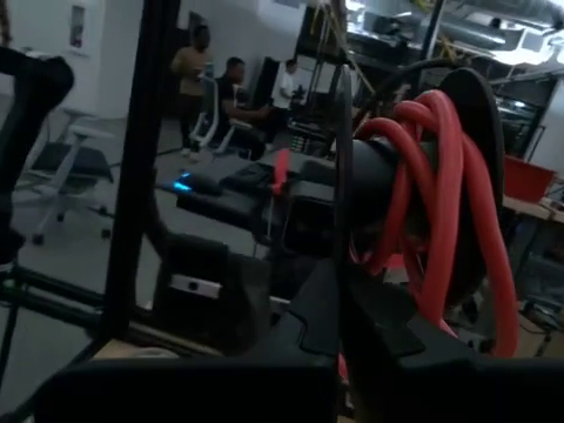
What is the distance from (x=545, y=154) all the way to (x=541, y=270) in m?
3.36

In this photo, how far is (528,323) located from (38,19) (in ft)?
18.95

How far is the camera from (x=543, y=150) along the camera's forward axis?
469.2 centimetres

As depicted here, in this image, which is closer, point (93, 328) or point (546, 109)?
point (93, 328)

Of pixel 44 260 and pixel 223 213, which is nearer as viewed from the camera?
pixel 223 213

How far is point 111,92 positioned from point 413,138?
575.8 centimetres

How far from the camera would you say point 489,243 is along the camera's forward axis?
0.10 metres

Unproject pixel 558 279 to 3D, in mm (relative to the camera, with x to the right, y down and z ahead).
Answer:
(1612, 394, 2122)

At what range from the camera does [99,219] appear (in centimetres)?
269.6

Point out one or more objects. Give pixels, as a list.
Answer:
- cord (447, 212)

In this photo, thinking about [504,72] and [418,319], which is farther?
[504,72]

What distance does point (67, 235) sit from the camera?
94.14 inches

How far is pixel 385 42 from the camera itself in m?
5.08

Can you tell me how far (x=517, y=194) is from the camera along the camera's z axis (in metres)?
2.02

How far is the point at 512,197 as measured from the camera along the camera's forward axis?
2.03m

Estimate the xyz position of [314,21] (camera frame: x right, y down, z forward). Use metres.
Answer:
(0.434, -2.528, 5.064)

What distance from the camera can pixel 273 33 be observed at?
16.912ft

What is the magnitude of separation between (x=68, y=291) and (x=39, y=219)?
2.06 m
